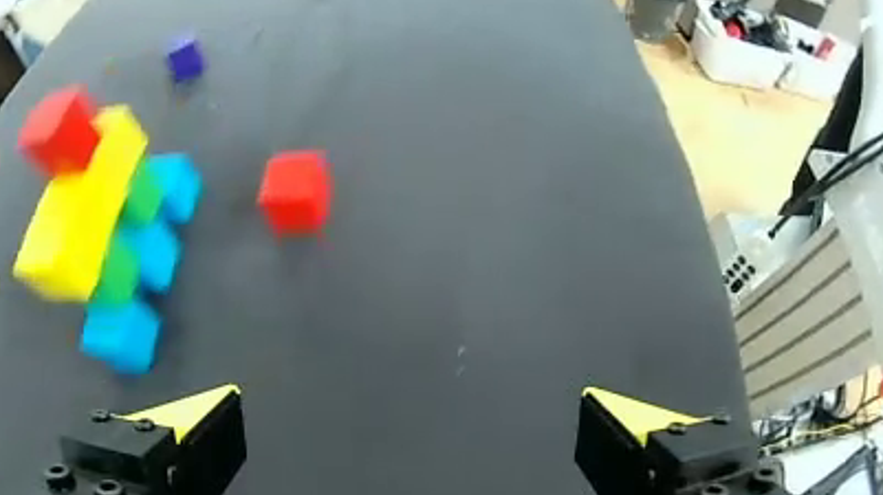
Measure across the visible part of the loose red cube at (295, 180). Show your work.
Physical span ≈ 4.7 cm
Endpoints: (295, 152), (295, 234)
Span in the image = 234 - 152 = 82 px
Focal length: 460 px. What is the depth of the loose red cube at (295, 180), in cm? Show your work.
Depth = focal length × physical span / span in the image = 460 × 4.7 / 82 = 26.4 cm
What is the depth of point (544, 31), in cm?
36.9
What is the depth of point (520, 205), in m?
0.269
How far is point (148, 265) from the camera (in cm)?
22.8
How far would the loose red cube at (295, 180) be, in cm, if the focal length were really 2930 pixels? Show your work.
Depth = focal length × physical span / span in the image = 2930 × 4.7 / 82 = 167.9 cm
